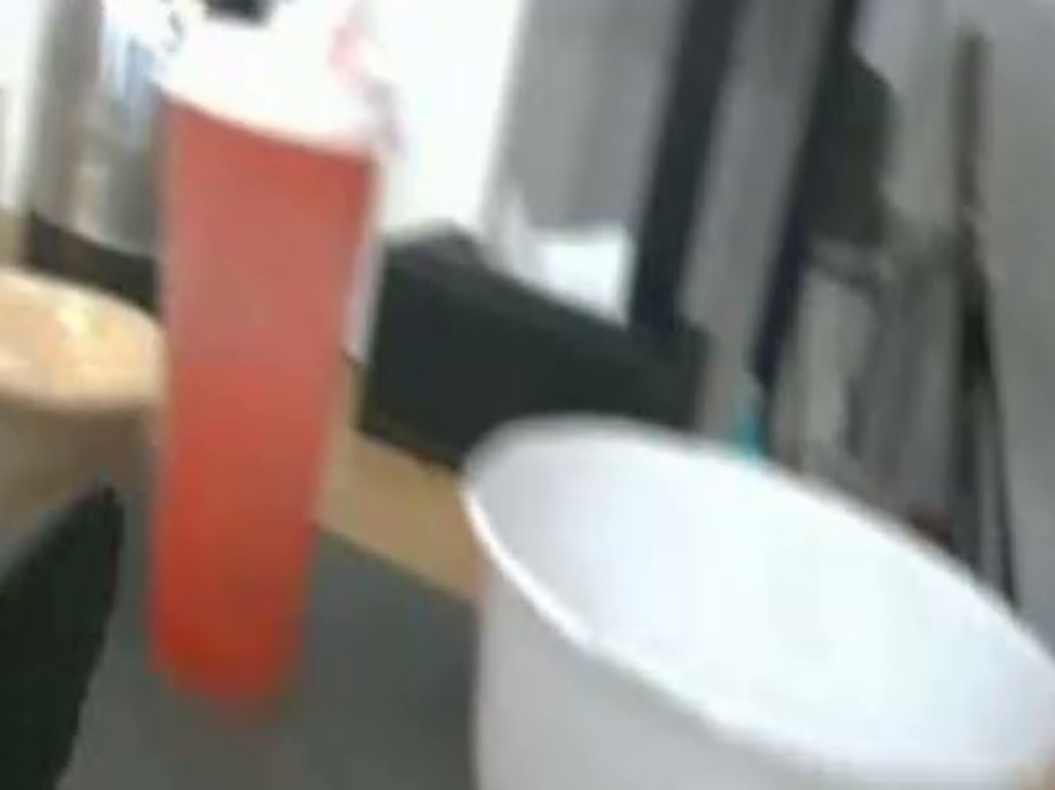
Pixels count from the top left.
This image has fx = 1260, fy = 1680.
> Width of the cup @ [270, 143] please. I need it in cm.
Around 6.3 centimetres
